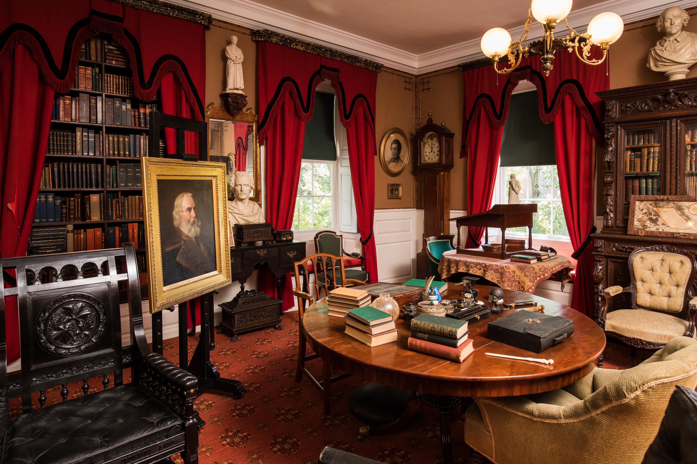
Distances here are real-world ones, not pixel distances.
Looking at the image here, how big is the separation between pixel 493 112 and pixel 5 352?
17.3 ft

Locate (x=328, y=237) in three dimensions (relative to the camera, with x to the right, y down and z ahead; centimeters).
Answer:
(-24, 7, 531)

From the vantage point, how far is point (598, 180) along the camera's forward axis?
4648mm

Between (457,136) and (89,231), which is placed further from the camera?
(457,136)

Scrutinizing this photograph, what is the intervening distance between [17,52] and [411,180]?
476cm

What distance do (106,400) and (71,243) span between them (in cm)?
225

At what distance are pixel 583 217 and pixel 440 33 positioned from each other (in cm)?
279

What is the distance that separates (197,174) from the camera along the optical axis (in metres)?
2.82

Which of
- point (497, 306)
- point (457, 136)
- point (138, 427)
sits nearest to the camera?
point (138, 427)

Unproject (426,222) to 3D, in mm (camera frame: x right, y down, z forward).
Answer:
(1151, -140, 6289)

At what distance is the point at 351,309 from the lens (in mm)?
2281

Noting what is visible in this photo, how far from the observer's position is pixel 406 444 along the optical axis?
2.40 meters

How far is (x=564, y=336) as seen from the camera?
75.9 inches

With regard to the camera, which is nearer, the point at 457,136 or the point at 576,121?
the point at 576,121

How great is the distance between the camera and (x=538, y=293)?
17.1ft

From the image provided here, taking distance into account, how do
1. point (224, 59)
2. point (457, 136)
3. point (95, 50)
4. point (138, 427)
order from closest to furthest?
point (138, 427)
point (95, 50)
point (224, 59)
point (457, 136)

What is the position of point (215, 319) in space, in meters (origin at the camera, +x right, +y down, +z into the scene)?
(-1.45, 0.96, 4.71)

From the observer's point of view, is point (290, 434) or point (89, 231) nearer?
point (290, 434)

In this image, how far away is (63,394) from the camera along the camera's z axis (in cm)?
196

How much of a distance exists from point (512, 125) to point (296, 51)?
2853mm

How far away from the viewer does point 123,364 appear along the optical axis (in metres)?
2.14

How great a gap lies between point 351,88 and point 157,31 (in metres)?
2.40

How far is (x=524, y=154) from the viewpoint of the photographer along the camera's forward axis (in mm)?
5433
